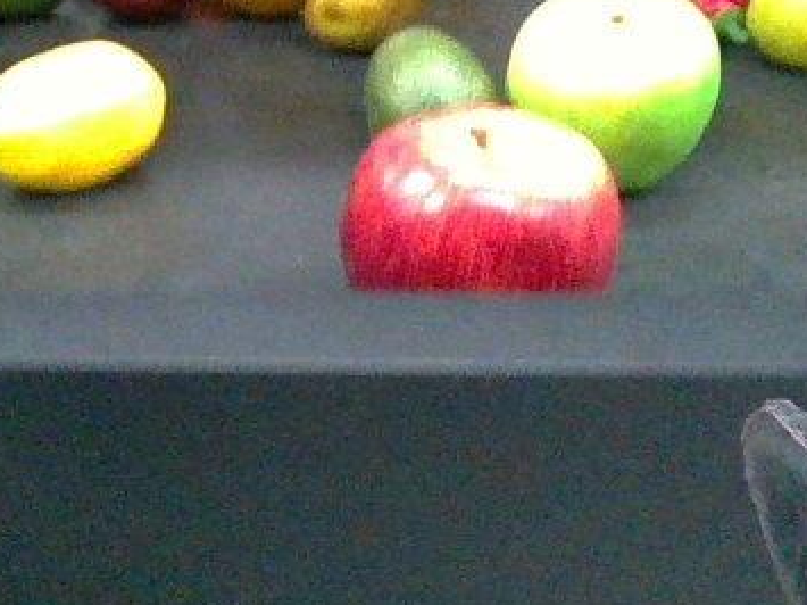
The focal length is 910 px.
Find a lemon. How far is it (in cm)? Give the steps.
Pixel: (71, 117)
Edges: (44, 54), (88, 188)
Apparent span = √((88 - 44)² + (188 - 54)²) = 141 px
Actual span ≈ 6.1 cm
Distance = focal length × actual span / apparent span = 910 × 6.1 / 141 = 39.4 cm
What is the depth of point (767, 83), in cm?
48.3
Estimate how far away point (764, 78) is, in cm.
48.6
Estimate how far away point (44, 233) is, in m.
0.357
